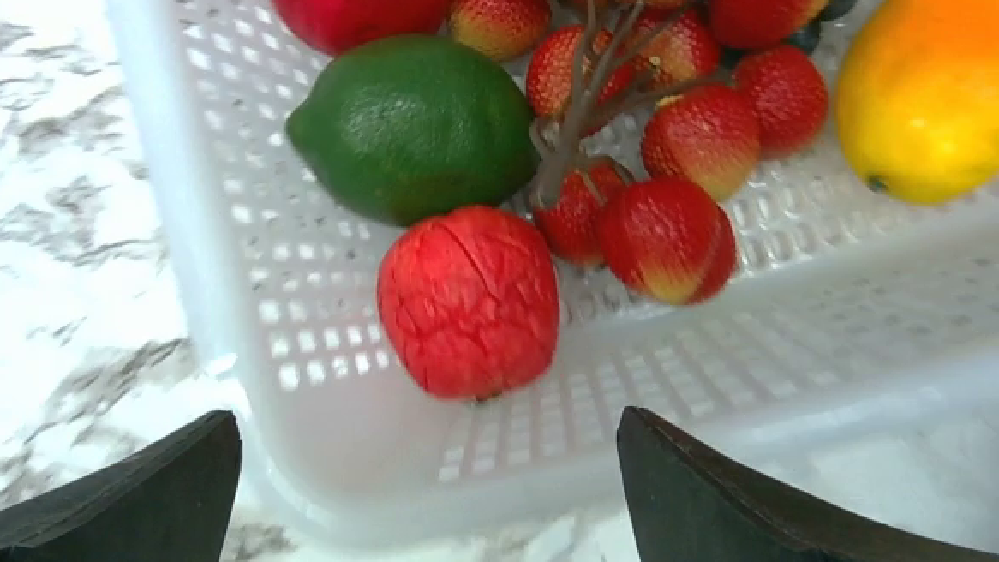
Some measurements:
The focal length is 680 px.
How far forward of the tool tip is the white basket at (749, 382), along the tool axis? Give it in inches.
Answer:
approx. 1.1 inches
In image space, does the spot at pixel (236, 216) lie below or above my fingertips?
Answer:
above
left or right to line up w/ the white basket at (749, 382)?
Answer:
right
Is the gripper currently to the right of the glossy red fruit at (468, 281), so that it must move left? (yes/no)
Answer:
no
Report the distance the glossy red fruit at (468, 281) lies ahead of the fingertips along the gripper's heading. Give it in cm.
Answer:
approx. 7.2 centimetres
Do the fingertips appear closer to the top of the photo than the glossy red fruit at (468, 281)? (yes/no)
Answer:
no
